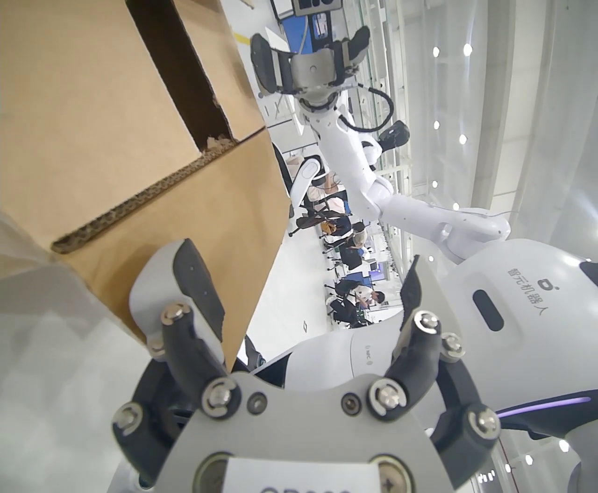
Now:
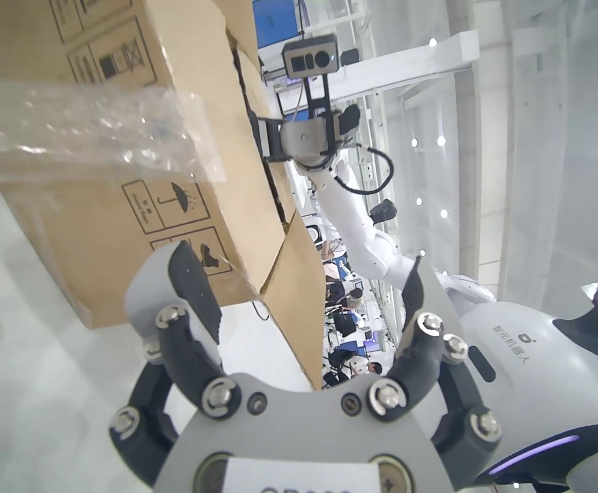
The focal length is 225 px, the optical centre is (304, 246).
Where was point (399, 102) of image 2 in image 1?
[420, 0]
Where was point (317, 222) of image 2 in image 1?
[320, 153]
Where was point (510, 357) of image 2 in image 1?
[525, 306]
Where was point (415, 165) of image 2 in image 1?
[435, 79]
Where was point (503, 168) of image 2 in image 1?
[533, 86]
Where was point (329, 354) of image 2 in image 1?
[335, 284]
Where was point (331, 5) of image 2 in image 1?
out of view
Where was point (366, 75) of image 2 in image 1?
out of view
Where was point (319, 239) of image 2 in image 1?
[322, 171]
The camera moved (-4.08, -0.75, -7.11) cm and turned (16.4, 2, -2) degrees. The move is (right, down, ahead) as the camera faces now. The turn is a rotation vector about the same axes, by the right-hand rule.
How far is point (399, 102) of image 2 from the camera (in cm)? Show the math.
Same point in image 1: (420, 0)
Lens distortion: too large to triangulate
Estimated depth ≈ 563.6 cm
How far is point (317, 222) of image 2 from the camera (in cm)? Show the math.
Same point in image 1: (320, 153)
Lens distortion: small
Without the rotation = (320, 153) rotated by (-16.4, -2, 2) degrees = (313, 223)
Parallax in x = 313 - 317 = -4 px, too small to triangulate
Estimated depth ≈ 218.7 cm
